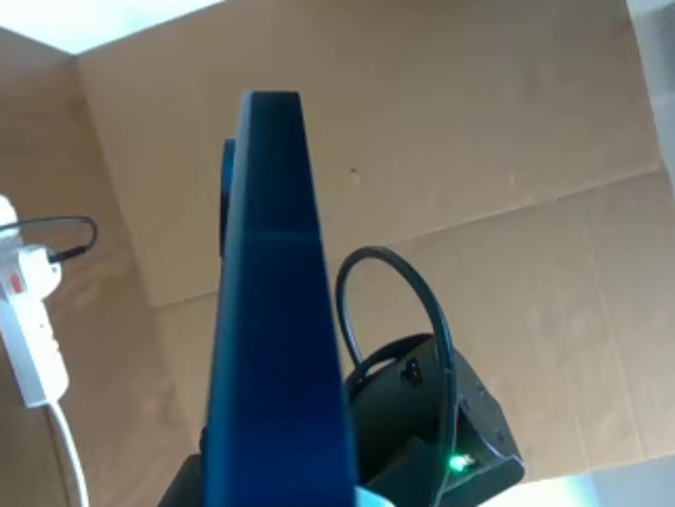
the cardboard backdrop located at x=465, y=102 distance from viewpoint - 96.8cm
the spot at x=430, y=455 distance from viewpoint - 27.3cm
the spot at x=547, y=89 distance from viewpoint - 95.9cm
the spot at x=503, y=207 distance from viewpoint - 99.0cm
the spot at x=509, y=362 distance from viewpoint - 102.5cm
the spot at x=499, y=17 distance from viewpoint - 94.7cm
